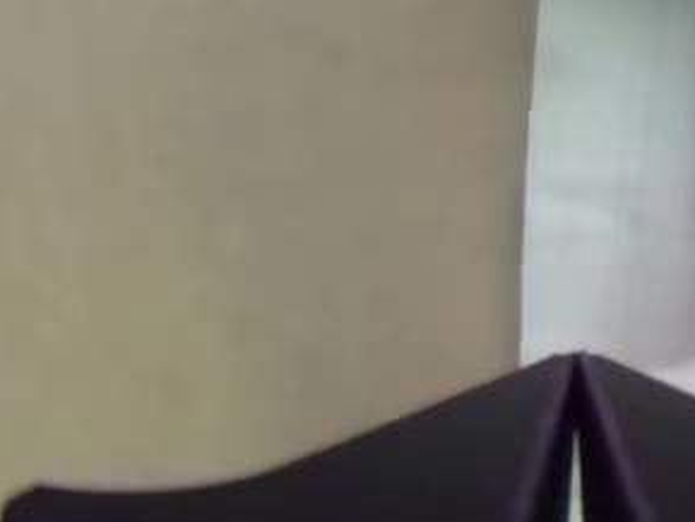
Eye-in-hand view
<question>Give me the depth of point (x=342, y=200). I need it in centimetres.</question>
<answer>20 cm</answer>
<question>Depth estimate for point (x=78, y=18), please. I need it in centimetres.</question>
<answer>20 cm</answer>
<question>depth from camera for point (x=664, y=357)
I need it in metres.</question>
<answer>0.19 m</answer>
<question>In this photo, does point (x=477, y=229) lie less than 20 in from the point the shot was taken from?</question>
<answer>yep</answer>
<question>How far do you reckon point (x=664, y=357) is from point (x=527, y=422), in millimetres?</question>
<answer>130 mm</answer>
